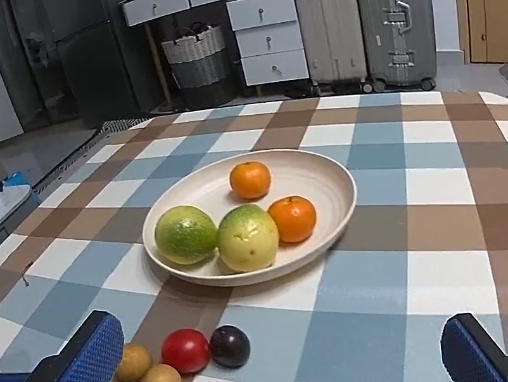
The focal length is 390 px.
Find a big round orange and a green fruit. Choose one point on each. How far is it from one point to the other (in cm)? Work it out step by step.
Big round orange: at (294, 214), depth ≈ 31.0 cm
Green fruit: at (248, 235), depth ≈ 27.8 cm
Offset across the image ≈ 3.6 cm
Depth offset = 31.0 - 27.8 = 3.2 cm
Distance = √(offset across the image² + depth offset²) = √(3.6² + 3.2²) = 4.8 cm
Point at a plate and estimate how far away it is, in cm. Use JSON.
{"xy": [308, 174], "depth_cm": 40.3}
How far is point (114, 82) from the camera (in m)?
2.100
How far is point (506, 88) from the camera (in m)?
1.653
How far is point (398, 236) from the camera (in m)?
0.314
